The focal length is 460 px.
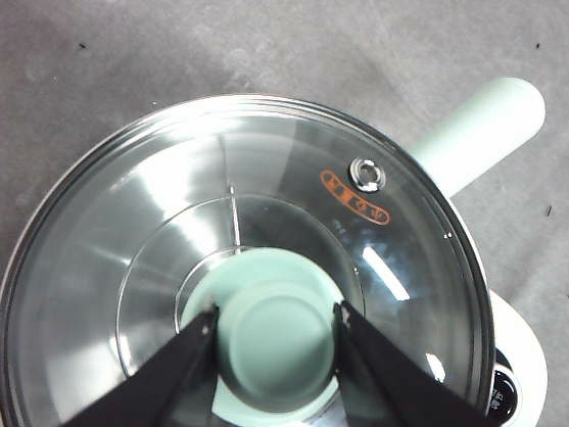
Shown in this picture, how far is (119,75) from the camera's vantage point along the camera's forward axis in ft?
0.978

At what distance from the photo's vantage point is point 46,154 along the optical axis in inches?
11.18

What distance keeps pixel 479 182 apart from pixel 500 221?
0.100 ft

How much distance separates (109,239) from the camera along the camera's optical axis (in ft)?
0.552

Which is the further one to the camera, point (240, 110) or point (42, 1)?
point (42, 1)

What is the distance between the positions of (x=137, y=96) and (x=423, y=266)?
8.49 inches

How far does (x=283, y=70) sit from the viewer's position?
318mm

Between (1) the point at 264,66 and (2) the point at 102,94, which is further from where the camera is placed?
(1) the point at 264,66

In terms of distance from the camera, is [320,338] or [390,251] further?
[390,251]

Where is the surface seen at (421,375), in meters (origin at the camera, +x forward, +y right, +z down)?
(0.085, 0.025, 0.029)

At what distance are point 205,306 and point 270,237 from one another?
69 millimetres

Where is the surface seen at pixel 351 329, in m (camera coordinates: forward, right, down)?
(0.103, 0.015, 0.026)

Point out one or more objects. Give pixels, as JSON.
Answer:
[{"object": "glass lid", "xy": [147, 257]}]

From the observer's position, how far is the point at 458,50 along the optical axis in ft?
1.117

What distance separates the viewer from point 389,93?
0.328m

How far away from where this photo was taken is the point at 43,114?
0.287 meters

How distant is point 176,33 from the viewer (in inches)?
12.14

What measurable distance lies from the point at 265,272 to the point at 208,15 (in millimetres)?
253
